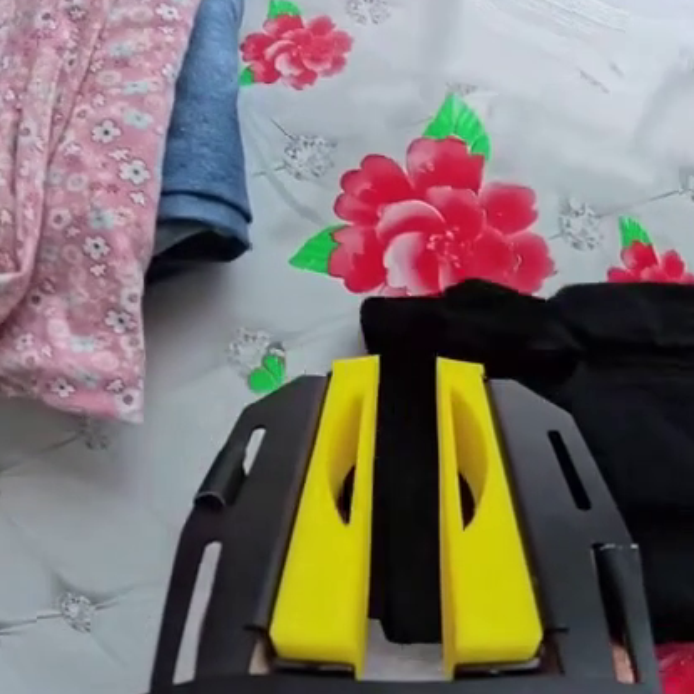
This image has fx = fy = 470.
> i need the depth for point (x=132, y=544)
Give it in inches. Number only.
11.0
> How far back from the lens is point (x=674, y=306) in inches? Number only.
10.7
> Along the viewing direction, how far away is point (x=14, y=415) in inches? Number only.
11.5
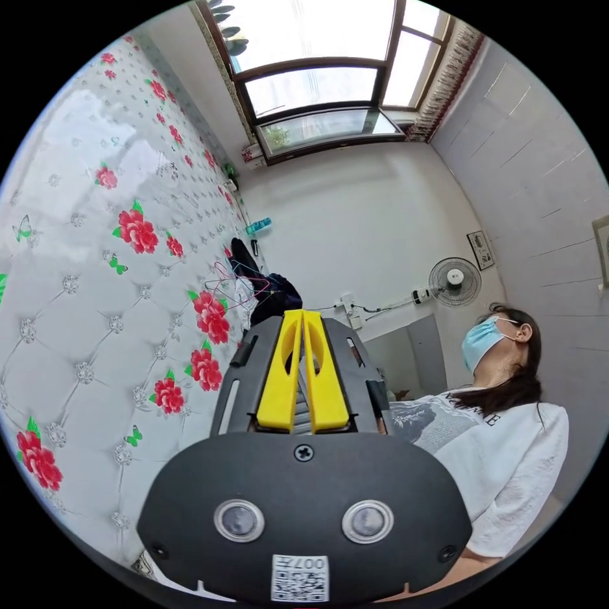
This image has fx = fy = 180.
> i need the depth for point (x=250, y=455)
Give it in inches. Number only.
1.7
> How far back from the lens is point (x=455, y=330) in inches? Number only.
54.9
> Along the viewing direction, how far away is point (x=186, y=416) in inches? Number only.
11.5
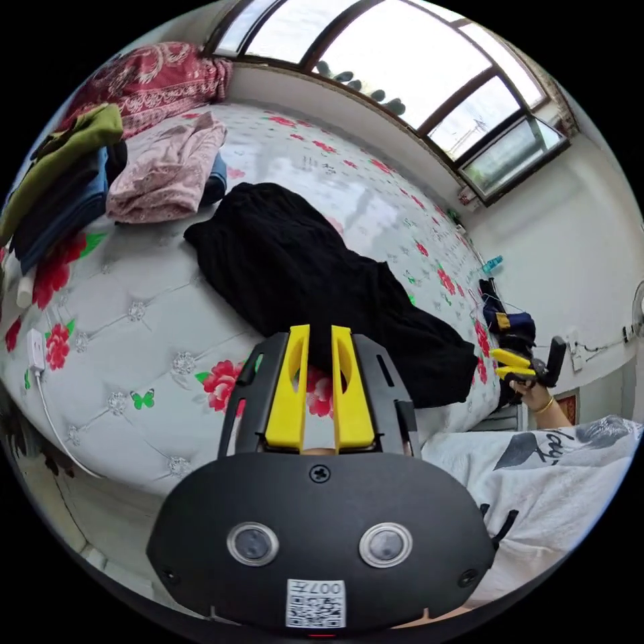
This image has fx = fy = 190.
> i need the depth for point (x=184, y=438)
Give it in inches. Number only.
6.8
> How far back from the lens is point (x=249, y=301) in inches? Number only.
10.4
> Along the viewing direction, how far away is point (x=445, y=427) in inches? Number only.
15.7
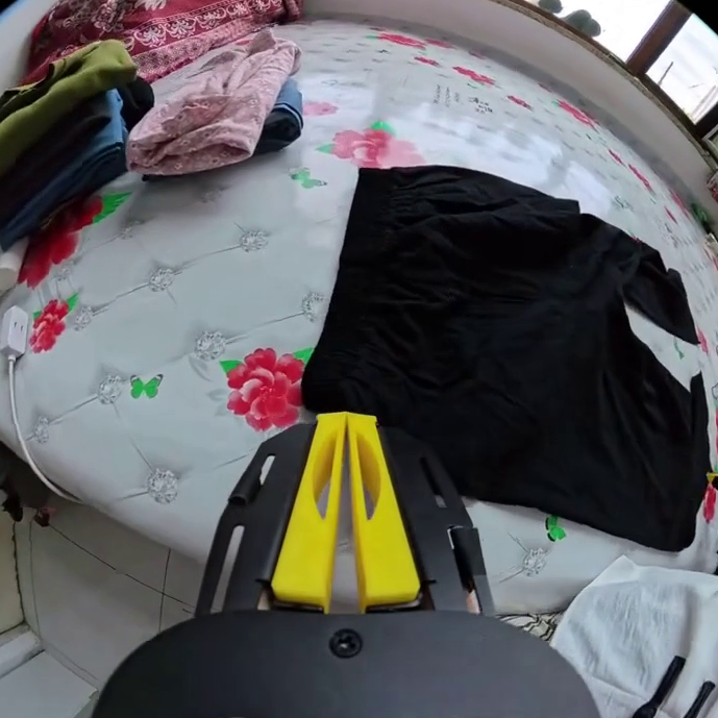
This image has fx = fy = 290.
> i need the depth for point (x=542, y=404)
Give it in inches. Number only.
10.9
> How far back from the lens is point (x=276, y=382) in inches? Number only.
10.3
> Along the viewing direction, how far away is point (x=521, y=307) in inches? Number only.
12.4
